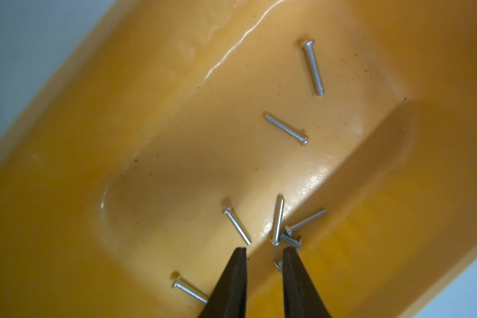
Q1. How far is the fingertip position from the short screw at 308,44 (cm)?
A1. Estimated at 11.8 centimeters.

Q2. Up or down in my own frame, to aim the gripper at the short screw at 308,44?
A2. The gripper should go up.

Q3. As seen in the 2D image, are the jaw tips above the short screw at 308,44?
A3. No.

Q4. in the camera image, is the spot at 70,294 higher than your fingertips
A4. No.

